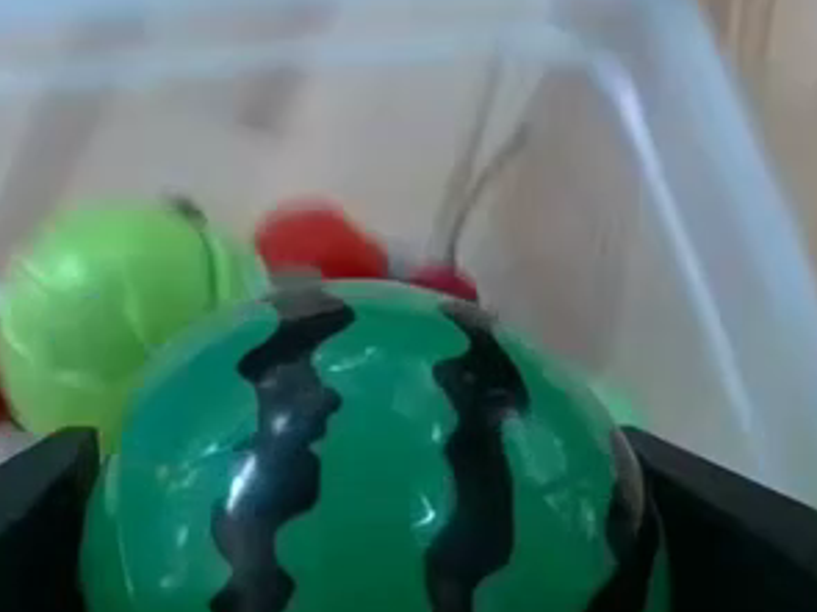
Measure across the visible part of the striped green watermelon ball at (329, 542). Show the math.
Physical size ≈ 5.1 cm
Opposite edges: (84, 542), (660, 542)
Size in pixels = 660 − 84 = 576 px
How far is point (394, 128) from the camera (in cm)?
22.7
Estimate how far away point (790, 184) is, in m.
0.23
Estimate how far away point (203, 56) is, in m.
0.23
